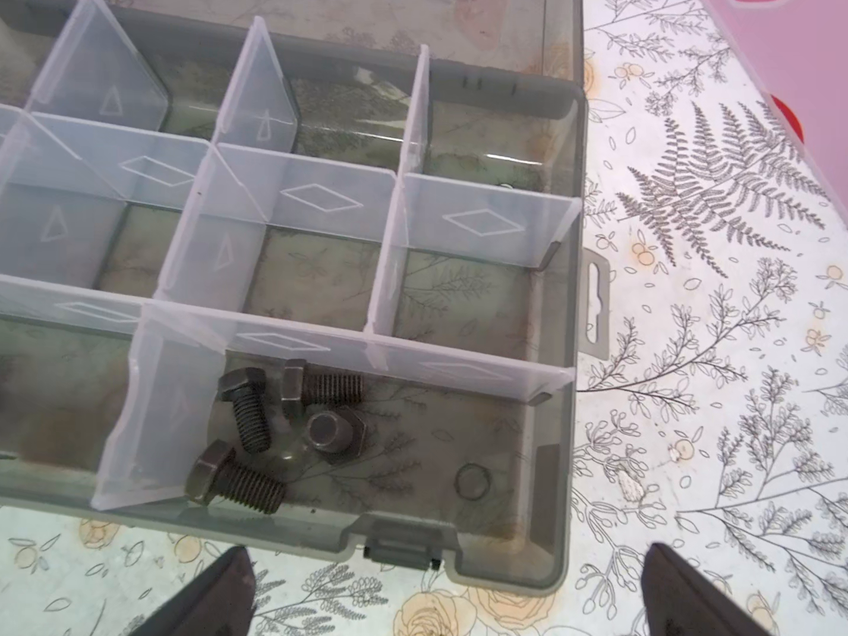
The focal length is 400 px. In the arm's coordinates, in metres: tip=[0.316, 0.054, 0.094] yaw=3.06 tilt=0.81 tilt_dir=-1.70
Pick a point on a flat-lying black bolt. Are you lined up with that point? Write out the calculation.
Flat-lying black bolt: pixel (219, 476)
Going straight down, the gripper lands at: (445, 553)
Gap right in the image ≈ -0.089 m
Gap up in the image ≈ 0.023 m
Image right, in the arm's axes = (cos(yaw), sin(yaw)) = (cos(3.06), sin(3.06)) = (-0.997, 0.082)
Image up, in the arm's axes = (-sin(yaw), cos(yaw)) = (-0.082, -0.997)
Move = gap right * image right + gap up * image up = -0.089 * (-0.997, 0.082) + 0.023 * (-0.082, -0.997) = (0.087, -0.030) m
Target = tip + move = (0.316, 0.054) + (0.087, -0.030) = (0.403, 0.024) m
Length of the move = sqrt(0.087^2 + (-0.030)^2) = 0.092 m
Lined up (within 0.02 m)? 0.092 >= 0.02, so no
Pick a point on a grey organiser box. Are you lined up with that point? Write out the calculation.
Grey organiser box: pixel (132, 228)
Going straight down, the gripper lands at: (445, 553)
Gap right in the image ≈ -0.162 m
Gap up in the image ≈ 0.136 m
Image right, in the arm's axes = (cos(yaw), sin(yaw)) = (cos(3.06), sin(3.06)) = (-0.997, 0.082)
Image up, in the arm's axes = (-sin(yaw), cos(yaw)) = (-0.082, -0.997)
Move = gap right * image right + gap up * image up = -0.162 * (-0.997, 0.082) + 0.136 * (-0.082, -0.997) = (0.150, -0.149) m
Target = tip + move = (0.316, 0.054) + (0.150, -0.149) = (0.466, -0.095) m
Length of the move = sqrt(0.150^2 + (-0.149)^2) = 0.211 m
Lined up (within 0.02 m)? 0.211 >= 0.02, so no
